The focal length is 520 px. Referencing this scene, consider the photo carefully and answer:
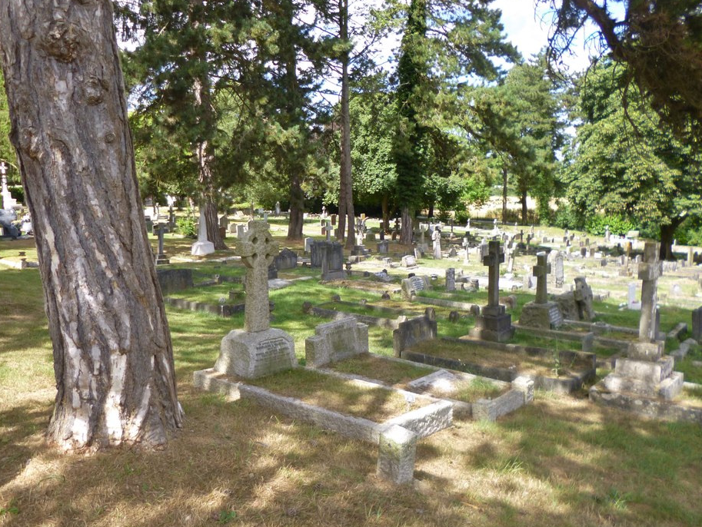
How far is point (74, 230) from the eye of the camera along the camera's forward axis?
3.59m

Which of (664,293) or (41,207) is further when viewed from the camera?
(664,293)

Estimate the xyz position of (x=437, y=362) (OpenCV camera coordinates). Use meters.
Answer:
(1.22, 1.40, 7.40)

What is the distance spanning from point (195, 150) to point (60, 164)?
17355mm

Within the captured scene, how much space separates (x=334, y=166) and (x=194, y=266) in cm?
1485

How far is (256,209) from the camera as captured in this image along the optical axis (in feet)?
165

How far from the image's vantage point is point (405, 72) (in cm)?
2536

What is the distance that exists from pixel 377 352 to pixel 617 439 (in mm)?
3709

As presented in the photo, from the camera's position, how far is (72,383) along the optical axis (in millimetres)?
3776

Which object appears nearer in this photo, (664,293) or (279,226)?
(664,293)

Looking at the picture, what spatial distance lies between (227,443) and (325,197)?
3200 cm

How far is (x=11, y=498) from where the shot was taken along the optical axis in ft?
10.7

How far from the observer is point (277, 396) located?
5.14 m

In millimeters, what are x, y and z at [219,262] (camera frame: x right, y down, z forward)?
(-4638, -44, 18307)

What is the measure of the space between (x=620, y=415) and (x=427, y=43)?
822 inches

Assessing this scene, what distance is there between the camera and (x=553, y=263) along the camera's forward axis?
17036mm

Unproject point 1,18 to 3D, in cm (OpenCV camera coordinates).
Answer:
(-238, -167, 349)

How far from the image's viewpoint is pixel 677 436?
550cm

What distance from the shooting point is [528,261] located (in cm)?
2230

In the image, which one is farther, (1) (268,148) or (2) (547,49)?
(1) (268,148)

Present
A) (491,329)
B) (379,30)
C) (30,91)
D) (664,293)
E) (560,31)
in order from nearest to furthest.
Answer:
(30,91) → (560,31) → (491,329) → (664,293) → (379,30)

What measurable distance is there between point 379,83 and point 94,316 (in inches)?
950

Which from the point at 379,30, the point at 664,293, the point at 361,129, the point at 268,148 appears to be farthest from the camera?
the point at 361,129
